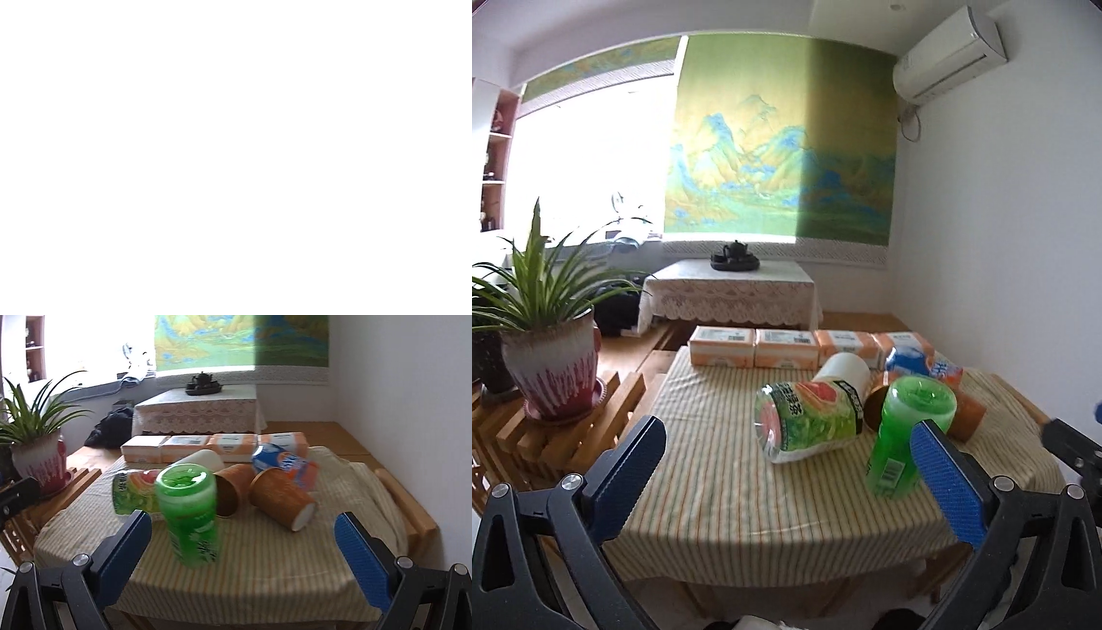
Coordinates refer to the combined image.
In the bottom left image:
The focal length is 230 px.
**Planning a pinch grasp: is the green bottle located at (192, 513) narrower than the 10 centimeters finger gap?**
yep

